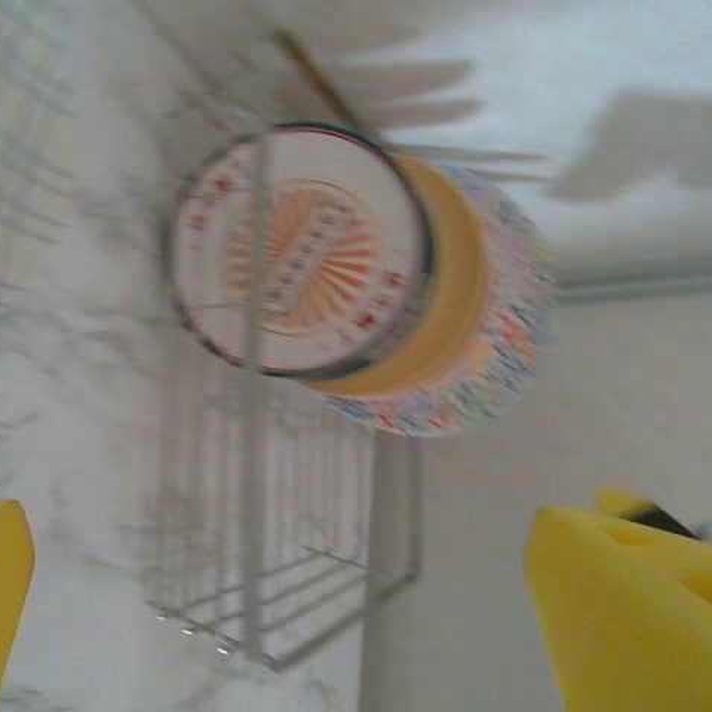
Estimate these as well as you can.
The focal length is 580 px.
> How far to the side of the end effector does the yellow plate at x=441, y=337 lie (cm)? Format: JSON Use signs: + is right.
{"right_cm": 11.9}
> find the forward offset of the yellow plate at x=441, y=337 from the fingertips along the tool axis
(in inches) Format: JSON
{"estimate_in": 12.5}
